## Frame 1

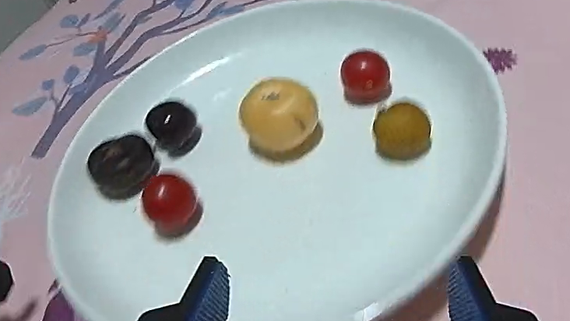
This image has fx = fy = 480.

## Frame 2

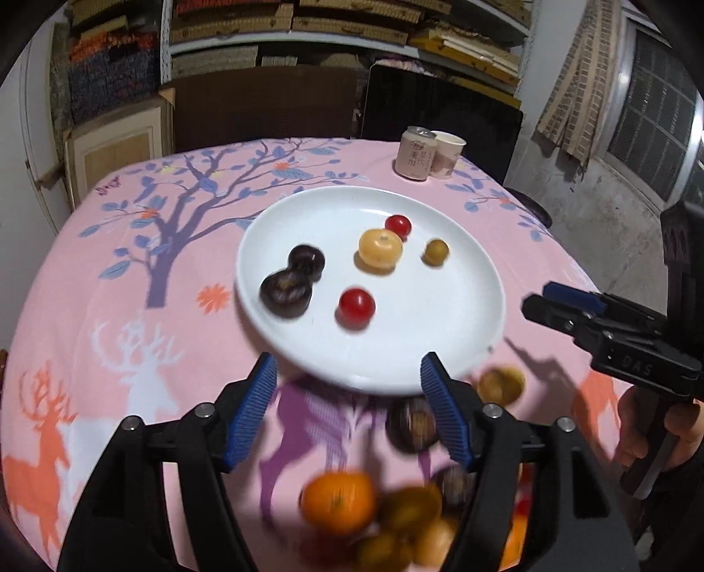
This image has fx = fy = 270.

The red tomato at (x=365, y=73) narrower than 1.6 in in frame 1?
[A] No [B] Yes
[B]
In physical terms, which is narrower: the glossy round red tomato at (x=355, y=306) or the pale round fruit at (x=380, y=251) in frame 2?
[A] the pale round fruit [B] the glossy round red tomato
[B]
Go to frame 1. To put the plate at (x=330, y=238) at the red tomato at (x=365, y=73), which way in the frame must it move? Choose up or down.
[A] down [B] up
[B]
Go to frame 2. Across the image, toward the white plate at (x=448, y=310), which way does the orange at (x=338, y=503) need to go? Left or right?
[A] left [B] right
[B]
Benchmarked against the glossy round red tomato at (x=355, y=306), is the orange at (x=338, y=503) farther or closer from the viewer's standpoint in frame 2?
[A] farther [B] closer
[B]
